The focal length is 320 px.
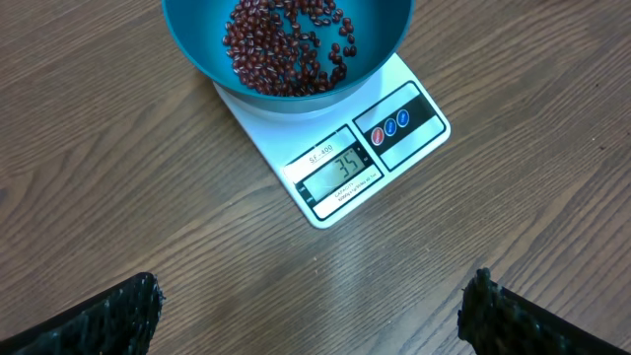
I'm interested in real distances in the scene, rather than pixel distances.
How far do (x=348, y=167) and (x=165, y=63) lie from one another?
0.204 meters

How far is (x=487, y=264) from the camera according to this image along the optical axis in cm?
27.7

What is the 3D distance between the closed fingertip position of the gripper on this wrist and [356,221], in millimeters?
189

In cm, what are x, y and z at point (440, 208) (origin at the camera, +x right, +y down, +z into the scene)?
(11.0, 2.7, 28.5)

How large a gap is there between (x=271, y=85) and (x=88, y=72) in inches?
7.50

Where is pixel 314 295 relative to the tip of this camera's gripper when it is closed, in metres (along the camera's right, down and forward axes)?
(-0.002, 0.064, 0.172)

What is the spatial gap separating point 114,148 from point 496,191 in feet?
1.145

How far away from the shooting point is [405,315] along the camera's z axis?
266 mm

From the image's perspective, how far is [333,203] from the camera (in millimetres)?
268

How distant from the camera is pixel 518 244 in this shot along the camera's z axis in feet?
0.921

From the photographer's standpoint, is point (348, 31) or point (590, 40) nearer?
point (348, 31)

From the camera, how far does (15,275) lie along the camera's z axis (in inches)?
10.41

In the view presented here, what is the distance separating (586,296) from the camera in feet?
0.896

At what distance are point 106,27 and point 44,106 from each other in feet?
0.317

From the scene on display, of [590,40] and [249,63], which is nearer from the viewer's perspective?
[249,63]

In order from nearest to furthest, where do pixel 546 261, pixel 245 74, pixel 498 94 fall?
pixel 245 74, pixel 546 261, pixel 498 94

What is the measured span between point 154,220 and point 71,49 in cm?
19.1

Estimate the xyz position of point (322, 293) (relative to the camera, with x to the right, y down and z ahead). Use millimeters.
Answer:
(5, 96, 268)

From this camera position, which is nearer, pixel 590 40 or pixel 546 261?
pixel 546 261

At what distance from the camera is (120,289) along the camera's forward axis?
0.079 meters

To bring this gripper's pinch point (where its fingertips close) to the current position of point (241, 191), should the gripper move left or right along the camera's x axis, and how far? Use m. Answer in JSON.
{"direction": "left", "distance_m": 0.066}

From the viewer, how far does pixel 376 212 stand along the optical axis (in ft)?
0.928

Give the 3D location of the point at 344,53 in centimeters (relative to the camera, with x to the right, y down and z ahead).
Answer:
(2.3, -10.4, 26.7)

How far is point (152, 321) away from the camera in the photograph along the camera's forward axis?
92mm

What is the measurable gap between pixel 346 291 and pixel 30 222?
27.8 centimetres

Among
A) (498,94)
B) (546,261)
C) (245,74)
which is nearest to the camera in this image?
(245,74)

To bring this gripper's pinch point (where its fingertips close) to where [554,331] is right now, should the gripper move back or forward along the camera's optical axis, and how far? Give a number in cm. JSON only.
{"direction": "back", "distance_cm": 3.3}
